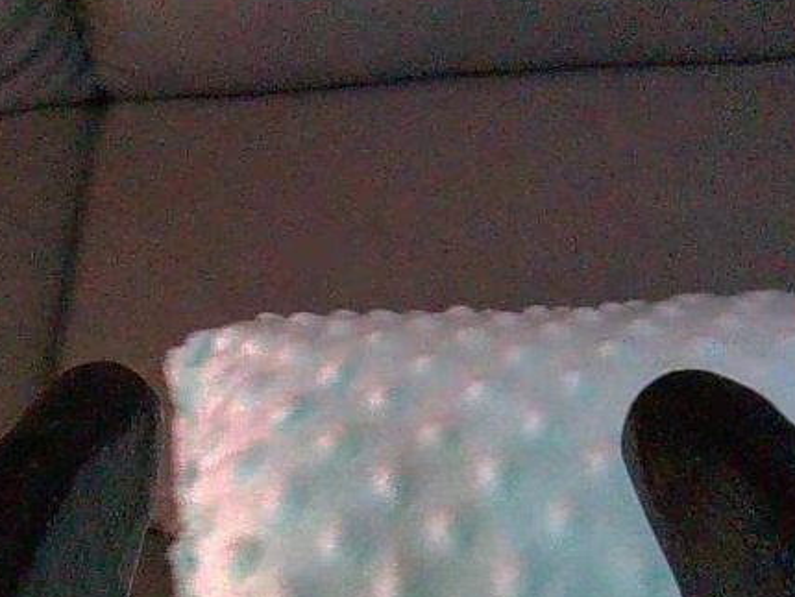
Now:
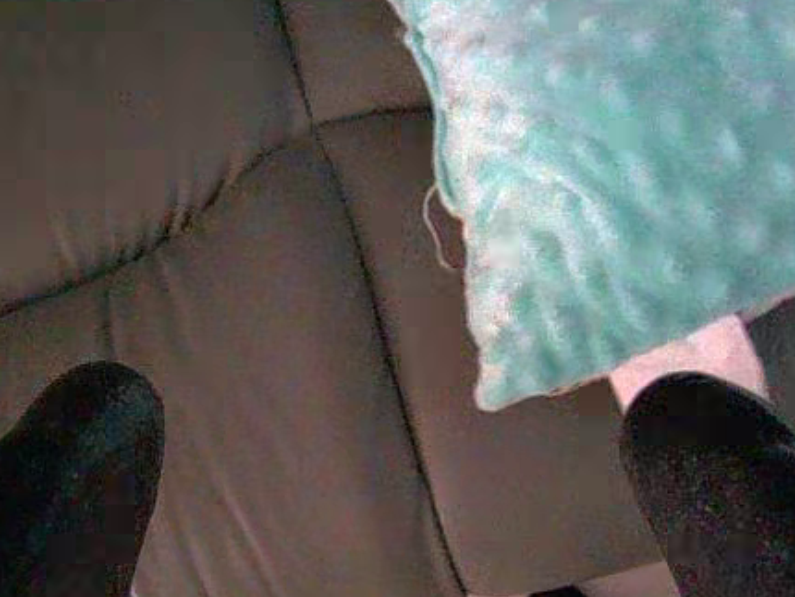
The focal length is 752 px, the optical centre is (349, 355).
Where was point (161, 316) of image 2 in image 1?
out of view
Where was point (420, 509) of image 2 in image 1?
out of view
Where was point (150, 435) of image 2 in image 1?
on the gripper
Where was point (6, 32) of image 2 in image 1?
out of view
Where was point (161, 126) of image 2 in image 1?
out of view
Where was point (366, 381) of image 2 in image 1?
out of view
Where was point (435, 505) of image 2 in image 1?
out of view
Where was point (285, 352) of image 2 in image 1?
out of view
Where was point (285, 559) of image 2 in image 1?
out of view
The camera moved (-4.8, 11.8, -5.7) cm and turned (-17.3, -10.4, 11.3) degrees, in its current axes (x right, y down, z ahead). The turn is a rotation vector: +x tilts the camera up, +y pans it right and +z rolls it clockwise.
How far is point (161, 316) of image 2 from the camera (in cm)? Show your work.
Same point in image 1: out of view, so can't triangulate
Estimated depth: about 37.6 cm
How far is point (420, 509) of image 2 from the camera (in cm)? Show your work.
Same point in image 1: out of view, so can't triangulate
Estimated depth: about 32.7 cm
